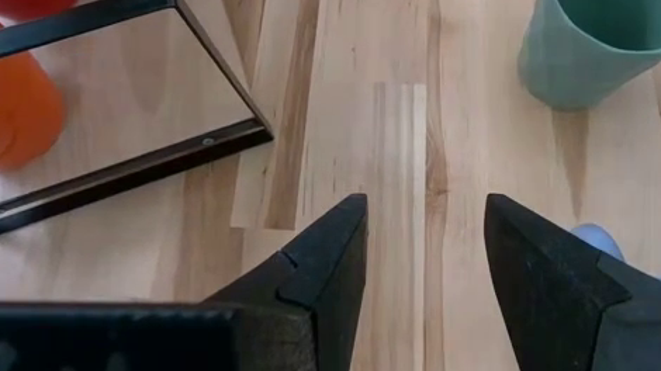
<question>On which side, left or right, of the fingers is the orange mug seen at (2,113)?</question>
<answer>Left.</answer>
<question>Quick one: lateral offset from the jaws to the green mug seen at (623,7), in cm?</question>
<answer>15.0 cm to the right.</answer>
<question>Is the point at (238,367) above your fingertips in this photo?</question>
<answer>No.</answer>
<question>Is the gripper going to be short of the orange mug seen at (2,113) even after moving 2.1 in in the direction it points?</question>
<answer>Yes.</answer>
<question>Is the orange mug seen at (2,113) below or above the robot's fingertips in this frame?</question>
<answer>Above.</answer>
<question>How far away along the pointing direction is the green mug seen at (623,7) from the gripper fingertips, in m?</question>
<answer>0.229 m.</answer>
